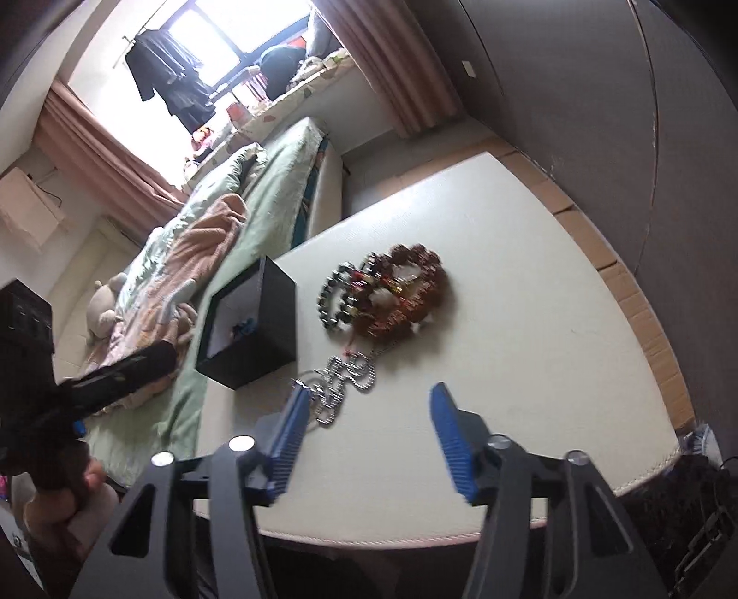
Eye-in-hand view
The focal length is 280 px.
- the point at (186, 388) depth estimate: 37 centimeters
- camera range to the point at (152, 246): 113 centimeters
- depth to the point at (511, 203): 23 centimeters
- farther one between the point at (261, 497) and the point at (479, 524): the point at (479, 524)
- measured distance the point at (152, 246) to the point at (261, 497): 159 centimeters
